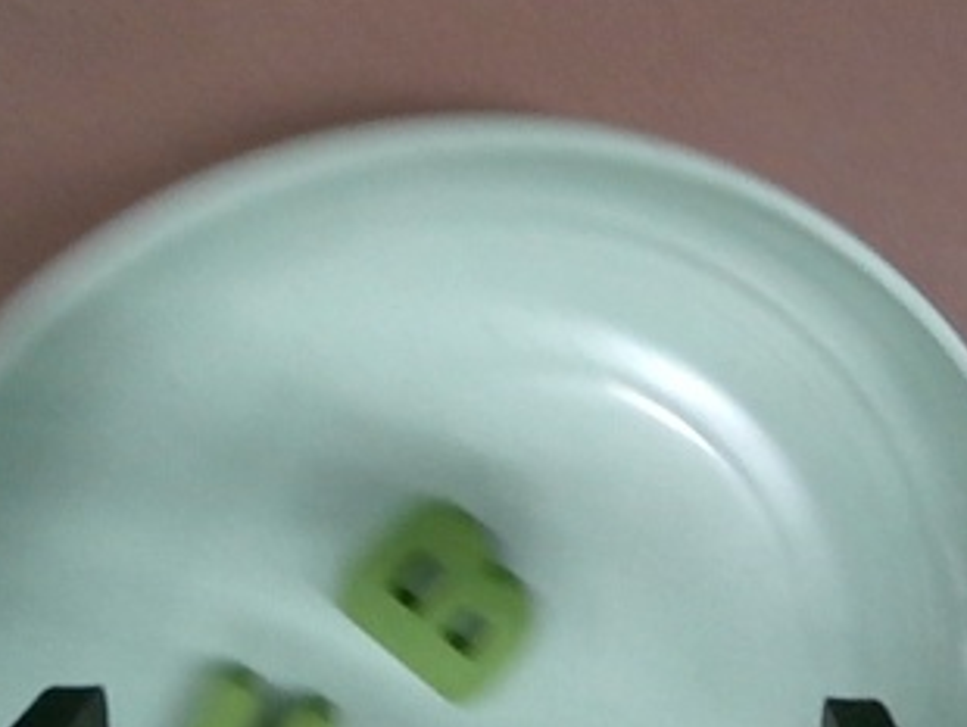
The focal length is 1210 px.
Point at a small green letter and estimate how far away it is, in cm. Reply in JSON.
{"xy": [432, 597], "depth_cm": 19.7}
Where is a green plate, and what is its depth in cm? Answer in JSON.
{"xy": [753, 485], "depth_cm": 21.0}
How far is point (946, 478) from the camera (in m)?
0.203
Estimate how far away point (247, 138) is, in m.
0.196
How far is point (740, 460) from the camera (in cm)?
20.9
